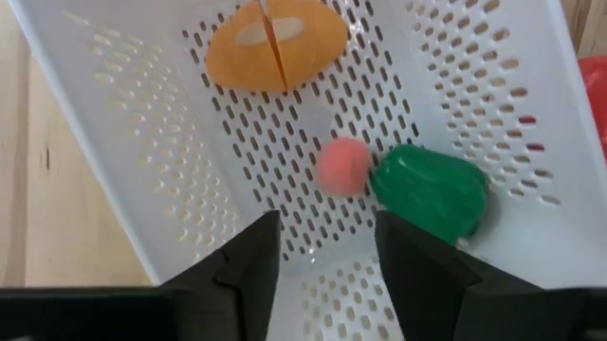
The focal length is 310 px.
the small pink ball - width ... 0.027 meters
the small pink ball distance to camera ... 0.156 meters
